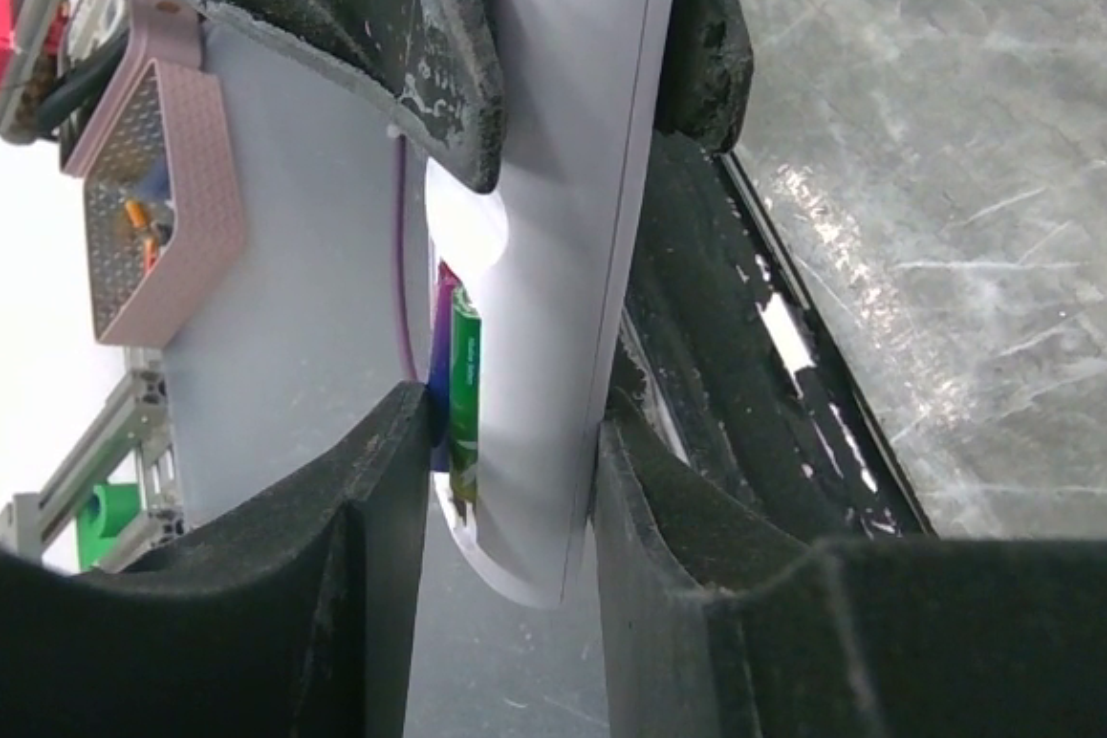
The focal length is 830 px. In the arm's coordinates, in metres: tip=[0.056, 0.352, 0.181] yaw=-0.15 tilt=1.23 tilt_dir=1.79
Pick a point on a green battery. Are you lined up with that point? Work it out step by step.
Green battery: pixel (465, 316)
Going straight down, the gripper lands at: (901, 427)
Offset right in the picture ≈ 0.018 m (as if seen from straight overhead; perspective puts the point's pixel left of the landing spot)
Offset up in the picture ≈ 0.010 m
Picture right, in the arm's axes = (cos(yaw), sin(yaw)) = (cos(-0.15), sin(-0.15)) = (0.989, -0.149)
Picture up, in the arm's axes = (-sin(yaw), cos(yaw)) = (0.149, 0.989)
Move = offset right × picture right + offset up × picture up = 0.018 × (0.989, -0.149) + 0.010 × (0.149, 0.989) = (0.019, 0.007) m
Goal = tip + move = (0.056, 0.352) + (0.019, 0.007) = (0.075, 0.359) m
Length of the move = √(0.019² + 0.007²) = 0.02025 m
Lined up (within 0.02 m)? 0.02025 ≥ 0.02, so no
